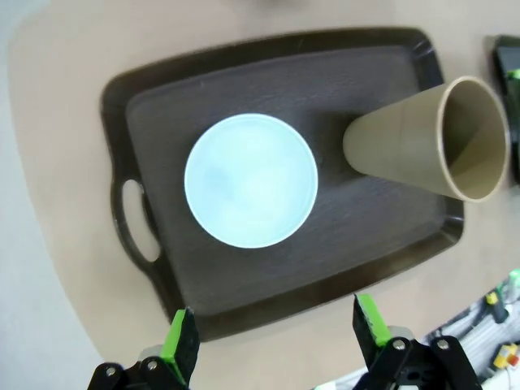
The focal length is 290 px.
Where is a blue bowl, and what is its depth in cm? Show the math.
Position in the image: (252, 172)
Endpoints: (251, 114), (251, 248)
Span in the image = 248 − 114 = 134 px
Physical span ≈ 13.0 cm
Distance from the camera = focal length × physical span ÷ span in the image = 290 × 13.0 ÷ 134 = 28.1 cm
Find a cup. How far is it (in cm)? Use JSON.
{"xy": [394, 149], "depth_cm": 21.8}
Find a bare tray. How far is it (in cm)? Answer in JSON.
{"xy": [370, 227], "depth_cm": 35.0}
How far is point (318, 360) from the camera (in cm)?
38.3
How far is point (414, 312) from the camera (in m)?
0.42
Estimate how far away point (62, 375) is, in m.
0.28
